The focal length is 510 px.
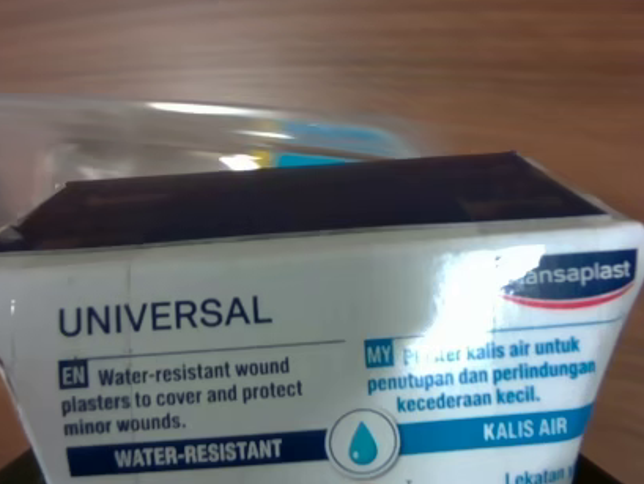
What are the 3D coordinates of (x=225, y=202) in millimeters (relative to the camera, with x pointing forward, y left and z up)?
(69, 13, 5)

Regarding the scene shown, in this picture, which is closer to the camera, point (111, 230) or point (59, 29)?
point (111, 230)

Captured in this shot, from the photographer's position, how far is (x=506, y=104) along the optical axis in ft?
0.794

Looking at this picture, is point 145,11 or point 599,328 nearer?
point 599,328

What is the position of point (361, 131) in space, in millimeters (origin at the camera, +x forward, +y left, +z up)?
(270, -21, 59)

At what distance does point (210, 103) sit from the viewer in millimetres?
305

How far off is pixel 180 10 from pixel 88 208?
28.4 centimetres

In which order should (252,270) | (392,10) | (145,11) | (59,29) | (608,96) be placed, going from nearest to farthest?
(252,270) → (608,96) → (392,10) → (145,11) → (59,29)

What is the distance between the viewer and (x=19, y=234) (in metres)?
0.062

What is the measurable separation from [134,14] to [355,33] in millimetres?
155

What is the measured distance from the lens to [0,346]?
0.174 ft

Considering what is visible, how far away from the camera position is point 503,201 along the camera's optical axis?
6.4 centimetres

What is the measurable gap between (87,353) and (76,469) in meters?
0.014

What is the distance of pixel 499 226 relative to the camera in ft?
0.183

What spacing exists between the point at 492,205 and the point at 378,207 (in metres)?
0.014

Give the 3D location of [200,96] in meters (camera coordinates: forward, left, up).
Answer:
(0.308, 0.074, 0.089)

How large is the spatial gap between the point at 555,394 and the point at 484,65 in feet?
0.723

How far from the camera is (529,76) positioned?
237 millimetres

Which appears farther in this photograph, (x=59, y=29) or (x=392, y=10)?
(x=59, y=29)

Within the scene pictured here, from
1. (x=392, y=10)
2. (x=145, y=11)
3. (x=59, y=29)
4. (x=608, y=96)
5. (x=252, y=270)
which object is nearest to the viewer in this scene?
(x=252, y=270)

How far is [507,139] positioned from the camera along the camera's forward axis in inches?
9.54

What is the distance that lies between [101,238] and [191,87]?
0.274 metres

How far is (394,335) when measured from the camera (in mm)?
55
